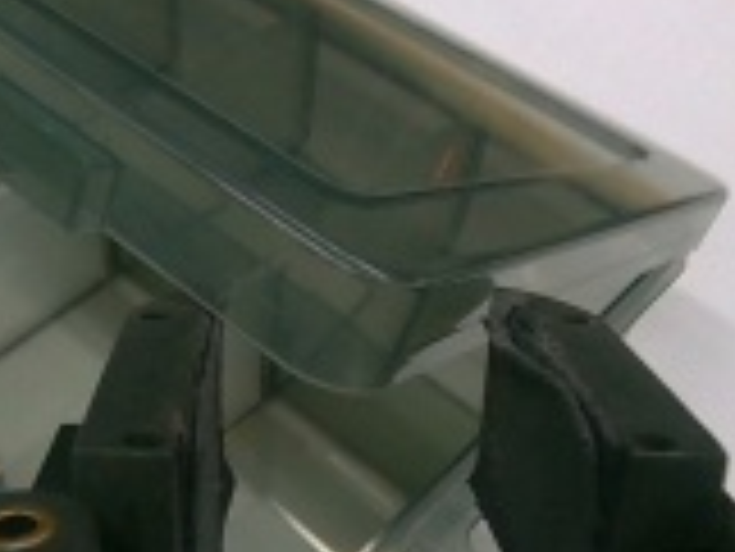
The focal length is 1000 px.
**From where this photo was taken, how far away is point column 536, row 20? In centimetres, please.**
The depth is 31.5 centimetres.

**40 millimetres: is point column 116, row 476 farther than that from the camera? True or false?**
true

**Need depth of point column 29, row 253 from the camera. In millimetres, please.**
Maybe 197 millimetres.

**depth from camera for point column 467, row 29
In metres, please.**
About 0.307 metres.

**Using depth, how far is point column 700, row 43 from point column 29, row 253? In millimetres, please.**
roughly 216 millimetres

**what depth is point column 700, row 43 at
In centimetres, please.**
Maybe 31.6 centimetres.

